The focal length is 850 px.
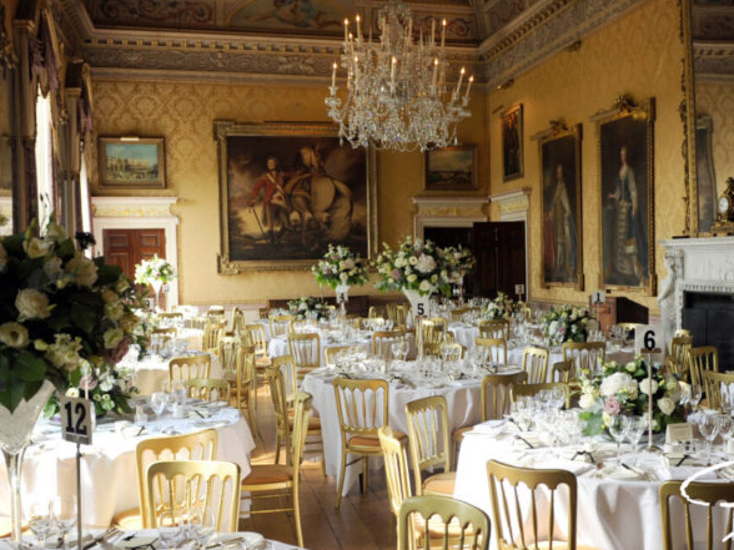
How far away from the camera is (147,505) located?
4046mm

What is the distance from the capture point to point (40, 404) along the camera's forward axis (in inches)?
109

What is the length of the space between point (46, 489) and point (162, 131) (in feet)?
41.4

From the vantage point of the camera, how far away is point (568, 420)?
4.66 m

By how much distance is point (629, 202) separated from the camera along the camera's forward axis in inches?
468

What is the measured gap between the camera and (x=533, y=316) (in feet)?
47.2

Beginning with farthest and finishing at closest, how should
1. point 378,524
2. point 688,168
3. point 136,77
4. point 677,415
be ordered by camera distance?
point 136,77
point 688,168
point 378,524
point 677,415

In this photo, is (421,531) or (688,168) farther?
(688,168)

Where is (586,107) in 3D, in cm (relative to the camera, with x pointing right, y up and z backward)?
(343, 262, -1317)

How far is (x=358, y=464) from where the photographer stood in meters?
7.14

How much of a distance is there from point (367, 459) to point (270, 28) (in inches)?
455

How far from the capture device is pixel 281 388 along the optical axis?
7.02 meters

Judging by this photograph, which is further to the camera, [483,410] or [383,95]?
[383,95]

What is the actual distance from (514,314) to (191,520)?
431 inches

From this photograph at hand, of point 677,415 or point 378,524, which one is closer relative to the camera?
point 677,415

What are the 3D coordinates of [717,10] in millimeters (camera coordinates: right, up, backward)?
(4033, 3052, -9605)

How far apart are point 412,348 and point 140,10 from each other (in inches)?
355

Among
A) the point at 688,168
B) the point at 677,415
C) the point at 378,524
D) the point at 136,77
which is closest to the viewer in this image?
the point at 677,415

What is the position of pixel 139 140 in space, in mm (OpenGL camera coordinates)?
(-4179, 2486, -16350)

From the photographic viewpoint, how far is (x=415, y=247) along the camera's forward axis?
431 inches

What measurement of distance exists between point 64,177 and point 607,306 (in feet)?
27.2

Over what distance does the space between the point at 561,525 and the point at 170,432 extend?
239 cm

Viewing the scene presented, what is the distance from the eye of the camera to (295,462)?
5.49 metres
